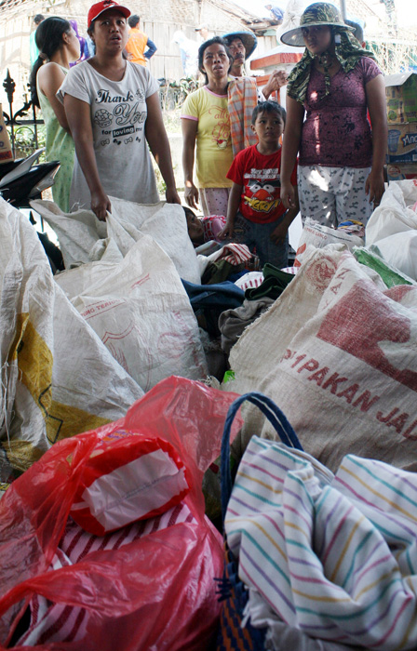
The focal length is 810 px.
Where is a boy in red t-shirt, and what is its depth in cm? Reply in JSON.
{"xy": [262, 191], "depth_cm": 348.8}
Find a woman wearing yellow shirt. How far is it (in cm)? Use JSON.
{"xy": [208, 131], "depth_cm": 388.0}
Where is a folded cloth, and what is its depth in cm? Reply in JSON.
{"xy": [241, 112], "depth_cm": 380.3}
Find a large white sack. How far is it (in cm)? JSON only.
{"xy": [122, 232], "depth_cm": 262.2}
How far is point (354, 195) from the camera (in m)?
3.254
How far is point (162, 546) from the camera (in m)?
1.774
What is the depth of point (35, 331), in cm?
208.8
